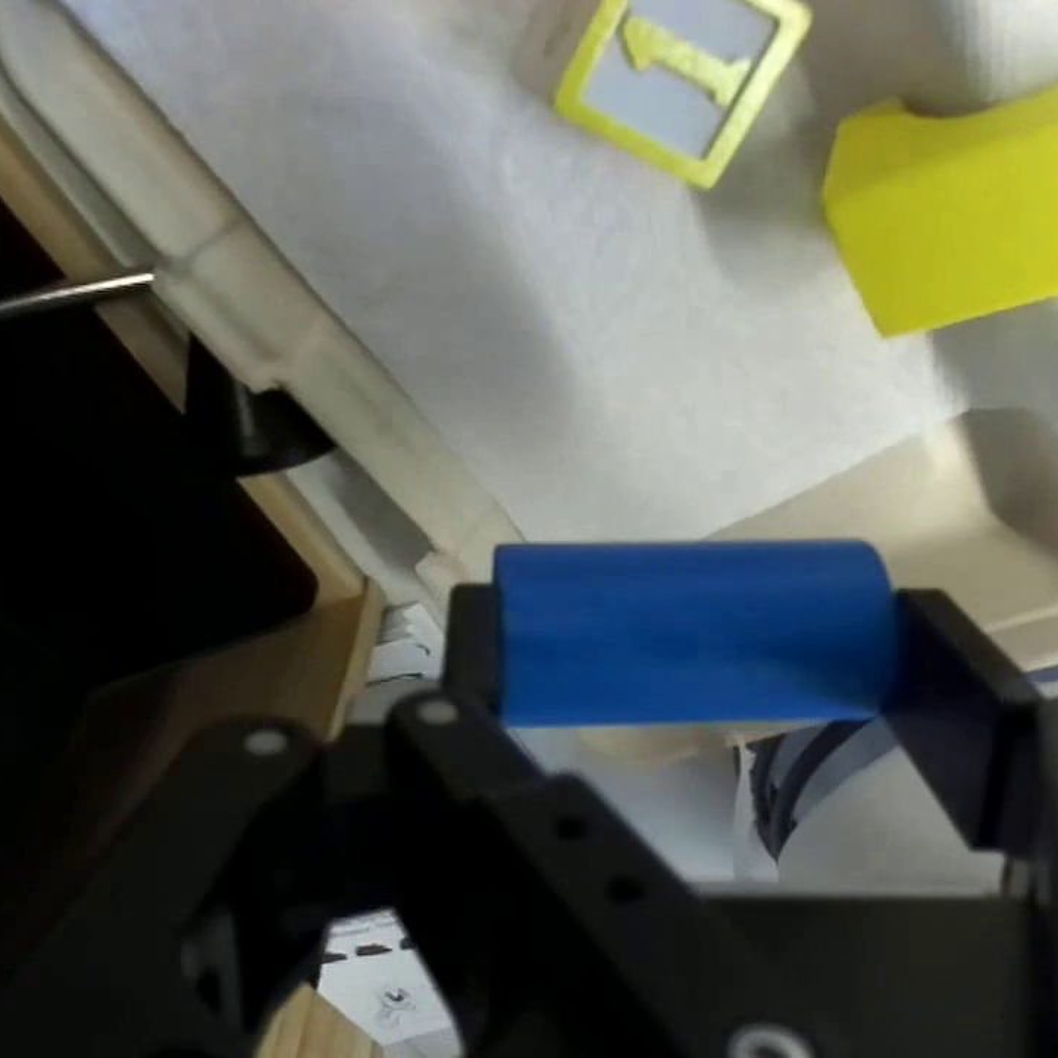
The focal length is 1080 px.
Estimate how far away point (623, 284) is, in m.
0.225
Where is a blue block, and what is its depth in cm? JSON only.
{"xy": [666, 634], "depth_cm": 15.9}
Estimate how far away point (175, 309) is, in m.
0.219
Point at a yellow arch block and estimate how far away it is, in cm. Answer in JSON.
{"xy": [1005, 203], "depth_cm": 16.5}
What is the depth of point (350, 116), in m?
0.200
